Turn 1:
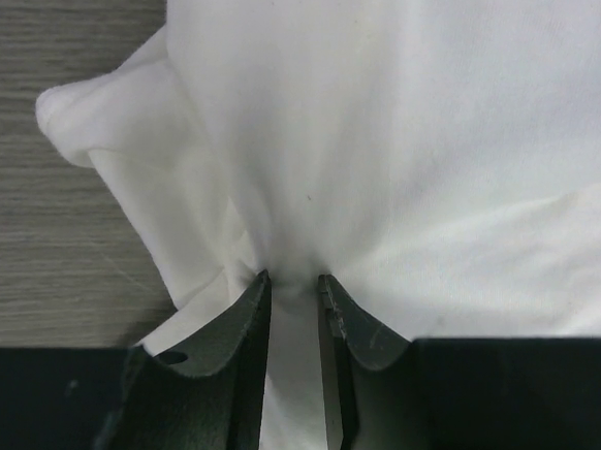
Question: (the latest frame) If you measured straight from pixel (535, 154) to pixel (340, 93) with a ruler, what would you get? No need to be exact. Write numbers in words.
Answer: seven centimetres

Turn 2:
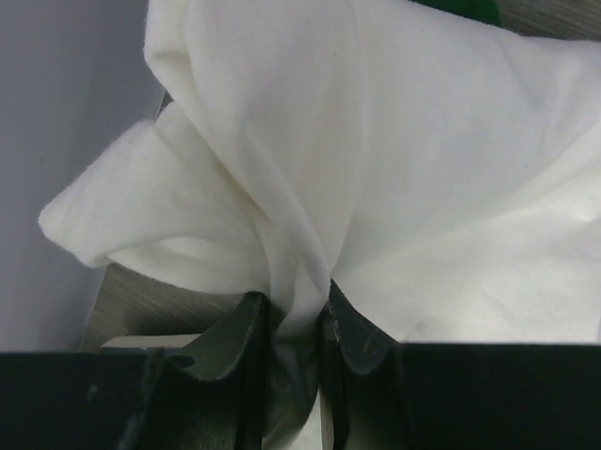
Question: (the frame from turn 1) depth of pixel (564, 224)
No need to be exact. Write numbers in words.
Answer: fifteen centimetres

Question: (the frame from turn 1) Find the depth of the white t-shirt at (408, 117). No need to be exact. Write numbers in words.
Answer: thirteen centimetres

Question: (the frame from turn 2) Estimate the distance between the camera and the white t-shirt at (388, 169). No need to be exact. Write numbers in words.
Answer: fifteen centimetres

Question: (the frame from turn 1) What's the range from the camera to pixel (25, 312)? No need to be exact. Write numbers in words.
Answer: fifteen centimetres

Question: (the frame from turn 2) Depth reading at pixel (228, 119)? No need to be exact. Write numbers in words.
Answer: eleven centimetres

